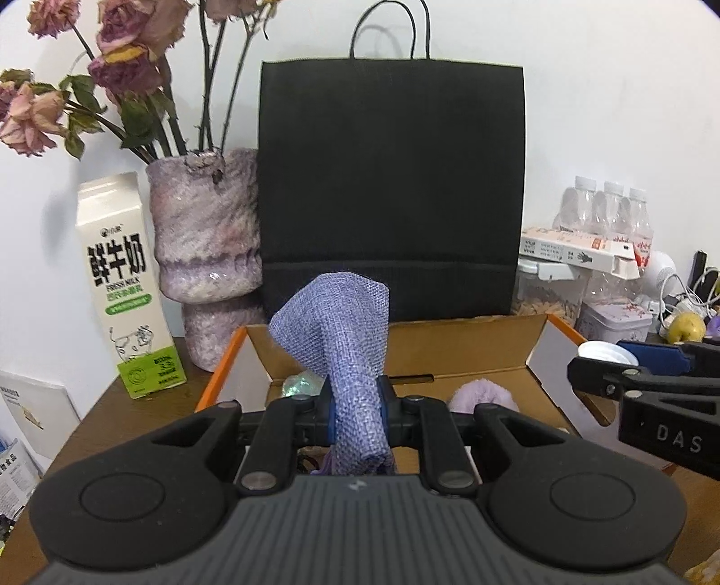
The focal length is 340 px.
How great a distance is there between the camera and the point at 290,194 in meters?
0.293

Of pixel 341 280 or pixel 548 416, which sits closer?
pixel 341 280

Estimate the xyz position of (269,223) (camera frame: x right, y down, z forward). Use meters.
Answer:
(-0.084, -0.072, 0.303)

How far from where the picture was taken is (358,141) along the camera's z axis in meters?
0.276

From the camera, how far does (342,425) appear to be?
0.103m

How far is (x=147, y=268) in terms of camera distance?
0.921 feet

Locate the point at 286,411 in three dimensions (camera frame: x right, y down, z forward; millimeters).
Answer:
(-21, 32, 91)

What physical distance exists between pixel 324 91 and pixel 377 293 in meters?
0.197

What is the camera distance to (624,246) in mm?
294

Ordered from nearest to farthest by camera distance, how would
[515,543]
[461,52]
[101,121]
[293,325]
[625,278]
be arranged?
[515,543], [293,325], [101,121], [625,278], [461,52]

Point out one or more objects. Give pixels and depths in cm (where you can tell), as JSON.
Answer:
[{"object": "black paper bag", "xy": [392, 194], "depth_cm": 29.3}, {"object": "clear greenish packet", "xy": [299, 385]}, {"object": "purple woven cloth pouch", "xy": [347, 342], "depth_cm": 14.3}, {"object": "milk carton", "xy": [124, 288], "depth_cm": 26.9}, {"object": "open cardboard box", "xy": [473, 351], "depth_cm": 33.7}]

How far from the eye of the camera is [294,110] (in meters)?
0.265

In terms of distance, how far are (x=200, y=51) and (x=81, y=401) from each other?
2.348 feet

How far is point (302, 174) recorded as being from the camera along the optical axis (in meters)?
0.287

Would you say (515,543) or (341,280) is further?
(341,280)

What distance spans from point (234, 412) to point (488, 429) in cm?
7.2

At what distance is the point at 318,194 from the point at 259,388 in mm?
189

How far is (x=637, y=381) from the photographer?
102mm
